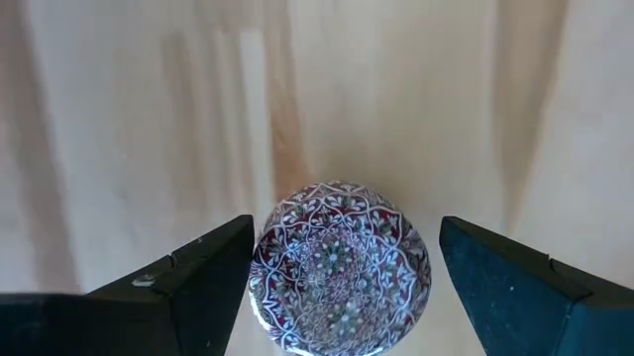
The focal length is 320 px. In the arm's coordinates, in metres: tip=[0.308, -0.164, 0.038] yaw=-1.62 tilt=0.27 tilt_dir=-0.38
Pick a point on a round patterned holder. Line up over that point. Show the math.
Round patterned holder: pixel (342, 266)
Spot straight below the gripper: (349, 236)
Gap right in the image ~ -0.004 m
Gap up in the image ~ -0.006 m
Image right, in the arm's axes = (cos(yaw), sin(yaw)) = (cos(-1.62), sin(-1.62)) = (-0.049, -0.999)
Image up, in the arm's axes = (-sin(yaw), cos(yaw)) = (0.999, -0.049)
Move = gap right * image right + gap up * image up = -0.004 * (-0.049, -0.999) + (-0.006) * (0.999, -0.049) = (-0.006, 0.004) m
Goal = tip + move = (0.308, -0.164) + (-0.006, 0.004) = (0.302, -0.160) m
Length of the move = sqrt((-0.006)**2 + 0.004**2) = 0.007 m
Already lined up (within 0.02 m)? 0.007 < 0.02, so yes
